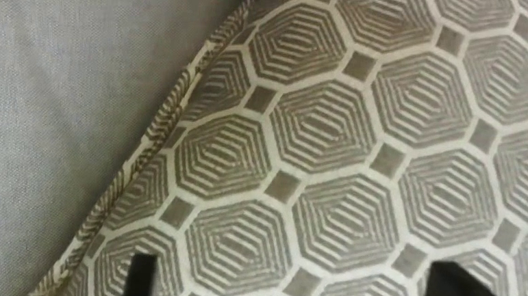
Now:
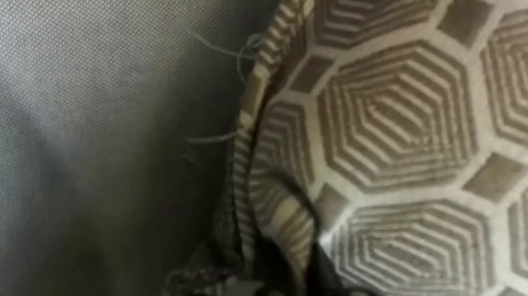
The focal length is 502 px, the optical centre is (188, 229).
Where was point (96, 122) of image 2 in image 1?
[109, 112]
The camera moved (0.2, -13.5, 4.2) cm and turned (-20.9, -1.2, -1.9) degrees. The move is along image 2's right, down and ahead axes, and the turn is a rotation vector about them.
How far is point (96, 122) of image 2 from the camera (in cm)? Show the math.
In image 1: (109, 112)
Lens distortion: small
With the camera's turn undone = (109, 112) rotated by (20.9, 1.2, 1.9) degrees = (115, -112)
Disparity in y = -112 - 122 = -234 px
Pixels from centre = -112 - 229 = -341 px
Depth = (focal length * move down - pixels from centre * move ahead) / disparity = (502 * (-13.5) - (-341) * 4.2) / (-234) = (-6777 - (-1432.2)) / (-234) = -5344.8 / (-234) = 22.8 cm
